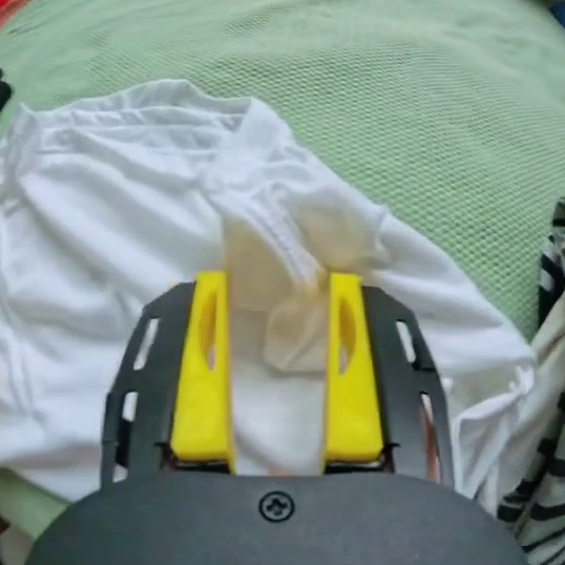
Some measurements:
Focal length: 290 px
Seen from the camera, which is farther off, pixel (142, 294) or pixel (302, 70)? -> Pixel (302, 70).
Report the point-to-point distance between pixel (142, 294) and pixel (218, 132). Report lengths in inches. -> 6.0 inches.
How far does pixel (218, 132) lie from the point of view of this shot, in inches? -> 9.4 inches.
